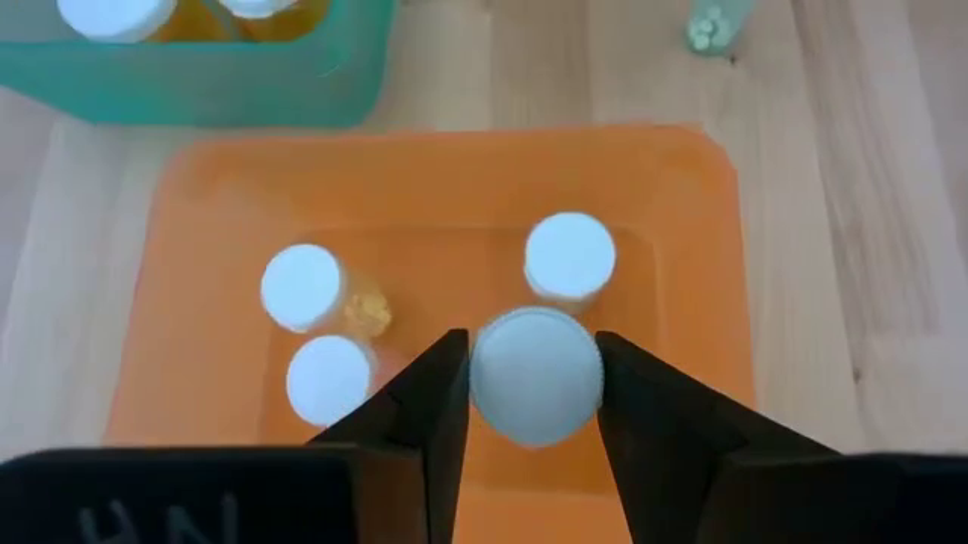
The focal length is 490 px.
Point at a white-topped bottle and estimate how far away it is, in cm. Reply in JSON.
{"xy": [536, 357], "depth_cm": 9.6}
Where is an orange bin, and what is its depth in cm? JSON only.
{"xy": [421, 203], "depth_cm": 19.9}
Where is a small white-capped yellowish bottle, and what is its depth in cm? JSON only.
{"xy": [179, 27], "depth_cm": 19.4}
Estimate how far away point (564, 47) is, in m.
0.236
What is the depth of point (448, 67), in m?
0.241
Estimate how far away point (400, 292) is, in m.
0.215
